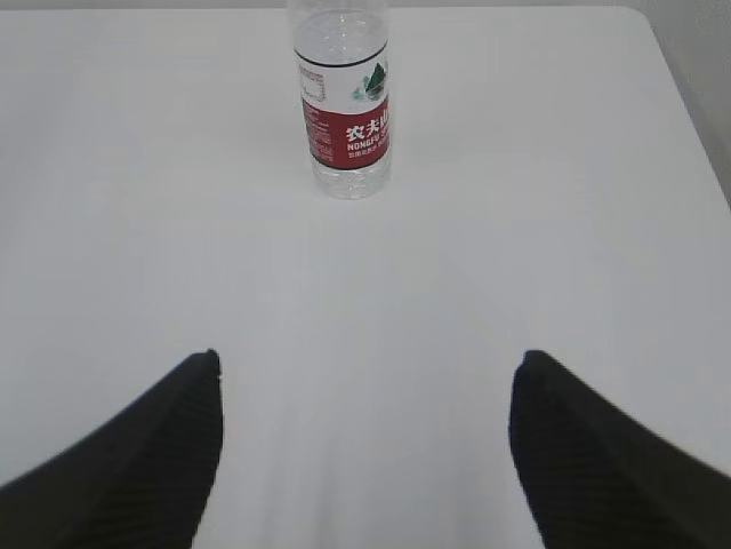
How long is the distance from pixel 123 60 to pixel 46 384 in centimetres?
34.8

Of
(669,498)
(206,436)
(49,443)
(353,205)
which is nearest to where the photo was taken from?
(669,498)

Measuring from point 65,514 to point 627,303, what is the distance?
373 millimetres

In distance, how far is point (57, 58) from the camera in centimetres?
56.9

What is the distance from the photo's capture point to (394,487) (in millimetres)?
308

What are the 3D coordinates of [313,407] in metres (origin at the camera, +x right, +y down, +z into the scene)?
(-0.033, 0.093, 0.337)

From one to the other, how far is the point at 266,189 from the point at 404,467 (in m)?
0.243

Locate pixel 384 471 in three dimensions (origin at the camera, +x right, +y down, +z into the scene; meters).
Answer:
(0.009, 0.121, 0.313)

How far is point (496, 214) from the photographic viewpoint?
429 mm

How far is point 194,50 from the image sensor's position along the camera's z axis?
56.9 centimetres

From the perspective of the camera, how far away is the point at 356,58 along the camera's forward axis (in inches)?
13.66

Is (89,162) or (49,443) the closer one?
(49,443)

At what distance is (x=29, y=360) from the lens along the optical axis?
365mm

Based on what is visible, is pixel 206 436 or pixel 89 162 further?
pixel 89 162

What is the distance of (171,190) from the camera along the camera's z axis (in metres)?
0.454

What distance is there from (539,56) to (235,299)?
0.377 m

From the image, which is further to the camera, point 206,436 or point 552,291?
point 552,291

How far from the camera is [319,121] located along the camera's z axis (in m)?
0.387

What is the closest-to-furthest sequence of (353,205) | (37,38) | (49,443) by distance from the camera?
(49,443) → (353,205) → (37,38)

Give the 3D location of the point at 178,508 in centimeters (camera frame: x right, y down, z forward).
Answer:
(-3.1, 4.2, 9.2)

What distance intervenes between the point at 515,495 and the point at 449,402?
0.061m

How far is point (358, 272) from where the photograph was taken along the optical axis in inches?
15.71

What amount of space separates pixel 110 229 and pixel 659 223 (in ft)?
1.353
